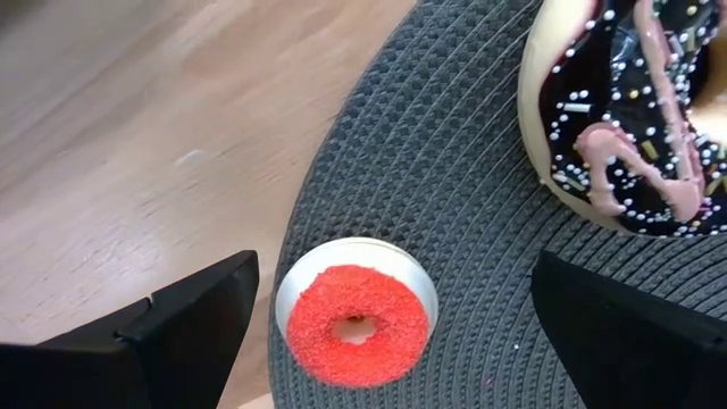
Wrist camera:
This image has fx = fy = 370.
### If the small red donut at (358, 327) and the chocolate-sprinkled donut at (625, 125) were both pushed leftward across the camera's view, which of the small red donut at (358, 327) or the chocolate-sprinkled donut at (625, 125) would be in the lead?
the small red donut

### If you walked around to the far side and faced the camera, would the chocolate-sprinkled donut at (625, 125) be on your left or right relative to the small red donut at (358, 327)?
left

